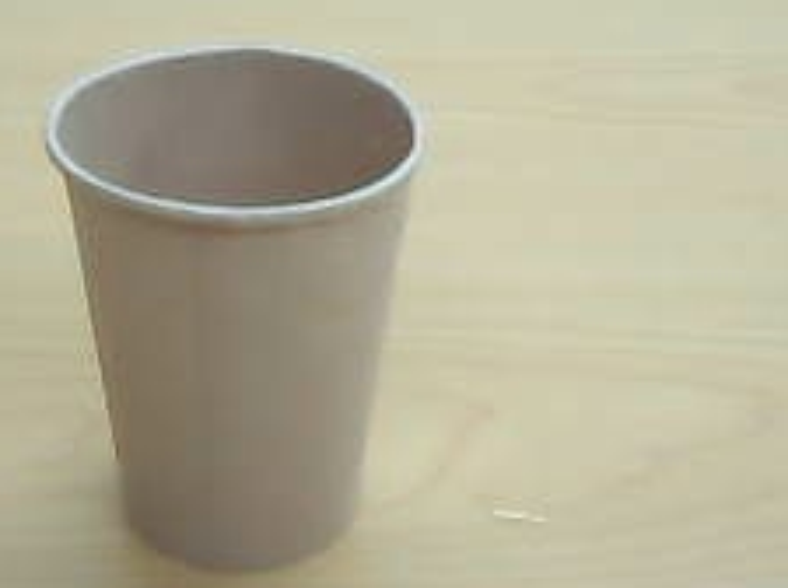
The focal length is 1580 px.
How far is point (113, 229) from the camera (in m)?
0.290
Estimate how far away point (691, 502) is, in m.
0.357
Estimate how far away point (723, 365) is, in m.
0.405
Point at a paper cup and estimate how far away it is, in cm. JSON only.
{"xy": [236, 320], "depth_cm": 29.7}
